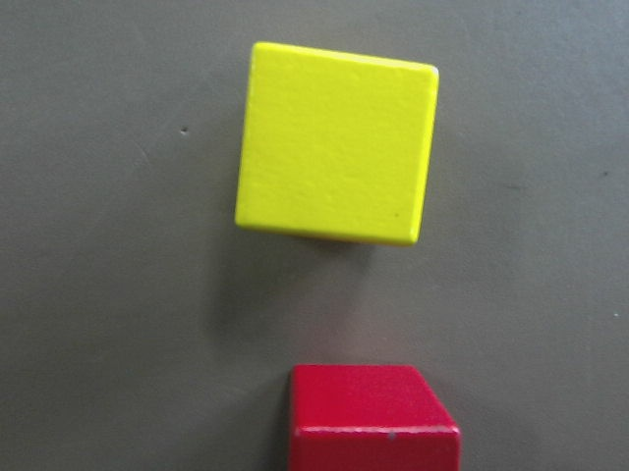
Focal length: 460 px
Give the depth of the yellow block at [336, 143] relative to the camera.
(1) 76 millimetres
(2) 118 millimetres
(2) 118 millimetres
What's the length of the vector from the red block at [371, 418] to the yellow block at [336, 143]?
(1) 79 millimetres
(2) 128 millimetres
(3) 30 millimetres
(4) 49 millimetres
(1) 79 millimetres
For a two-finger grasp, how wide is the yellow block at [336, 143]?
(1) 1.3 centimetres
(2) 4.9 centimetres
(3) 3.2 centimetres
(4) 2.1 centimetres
(2) 4.9 centimetres
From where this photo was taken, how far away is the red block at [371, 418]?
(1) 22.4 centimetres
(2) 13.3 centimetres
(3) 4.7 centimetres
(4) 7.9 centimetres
(2) 13.3 centimetres
